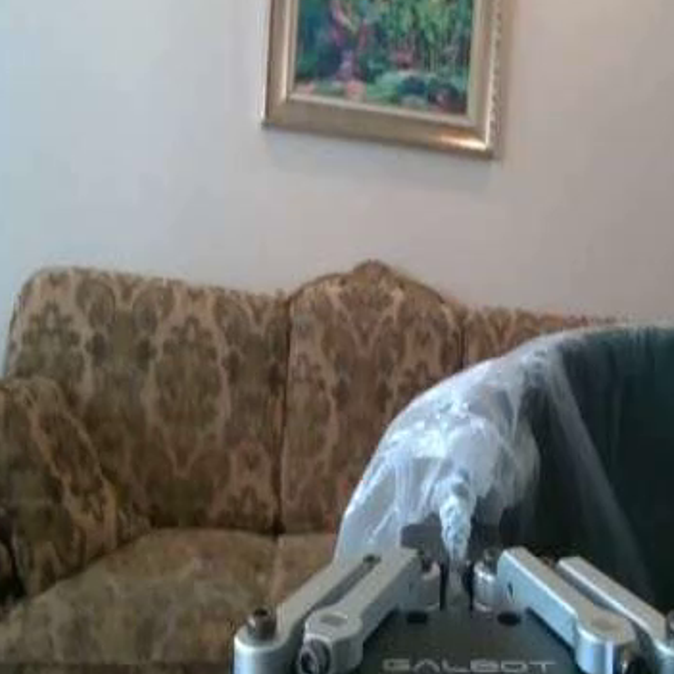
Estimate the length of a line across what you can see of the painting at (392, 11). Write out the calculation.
Real span ≈ 81.4 cm
Endpoints: (271, 4), (505, 18)
Span in the image = sqrt((505 - 271)^2 + (18 - 4)^2) = 234 px
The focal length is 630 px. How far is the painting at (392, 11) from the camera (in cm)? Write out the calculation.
Distance from the camera = focal length * real span / span in the image = 630 * 81.4 / 234 = 219.2 cm
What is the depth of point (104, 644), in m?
1.13
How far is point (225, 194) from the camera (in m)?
2.09
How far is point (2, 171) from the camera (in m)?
1.96
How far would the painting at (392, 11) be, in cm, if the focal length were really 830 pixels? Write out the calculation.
Distance from the camera = focal length * real span / span in the image = 830 * 81.4 / 234 = 288.7 cm
